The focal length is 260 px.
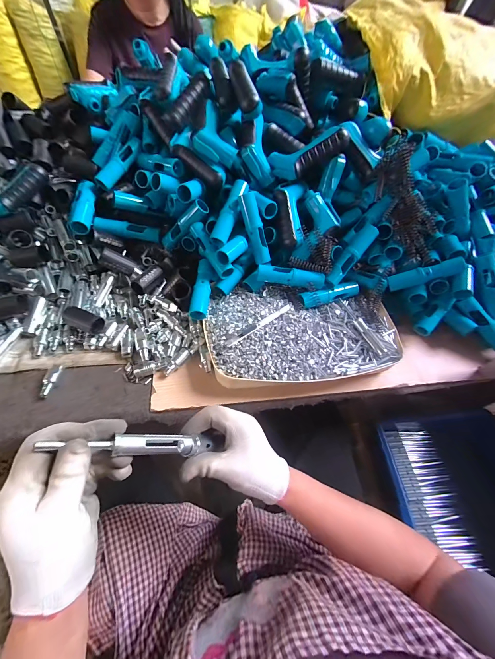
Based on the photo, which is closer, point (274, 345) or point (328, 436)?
point (274, 345)

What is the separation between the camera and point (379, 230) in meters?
0.485

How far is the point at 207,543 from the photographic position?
1.426 feet

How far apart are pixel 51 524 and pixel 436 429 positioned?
85.6cm

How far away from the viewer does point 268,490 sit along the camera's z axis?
0.291 m

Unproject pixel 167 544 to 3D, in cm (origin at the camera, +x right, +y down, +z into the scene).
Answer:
(-12.7, 34.1, 41.7)

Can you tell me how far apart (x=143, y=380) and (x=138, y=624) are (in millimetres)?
317

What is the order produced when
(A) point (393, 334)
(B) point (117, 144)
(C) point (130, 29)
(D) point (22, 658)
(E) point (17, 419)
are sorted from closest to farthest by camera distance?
(D) point (22, 658)
(E) point (17, 419)
(A) point (393, 334)
(B) point (117, 144)
(C) point (130, 29)

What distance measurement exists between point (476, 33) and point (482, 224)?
0.373m

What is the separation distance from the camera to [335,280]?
0.484m

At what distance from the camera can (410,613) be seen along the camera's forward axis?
8.18 inches

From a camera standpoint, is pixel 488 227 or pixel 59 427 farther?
pixel 488 227

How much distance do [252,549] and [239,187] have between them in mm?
563

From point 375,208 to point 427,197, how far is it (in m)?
0.102

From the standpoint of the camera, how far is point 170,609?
0.358 metres

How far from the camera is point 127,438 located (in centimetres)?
24.5

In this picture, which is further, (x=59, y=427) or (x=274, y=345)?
(x=274, y=345)

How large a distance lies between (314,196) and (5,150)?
2.071 ft

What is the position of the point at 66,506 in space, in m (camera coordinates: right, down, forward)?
(-0.141, 0.138, 0.204)

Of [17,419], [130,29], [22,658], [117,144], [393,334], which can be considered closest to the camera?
[22,658]

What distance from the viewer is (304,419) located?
2.018 feet

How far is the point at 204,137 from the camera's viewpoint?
45.0 centimetres

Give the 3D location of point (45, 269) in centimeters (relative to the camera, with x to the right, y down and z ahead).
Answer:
(-39.9, -11.8, 51.7)
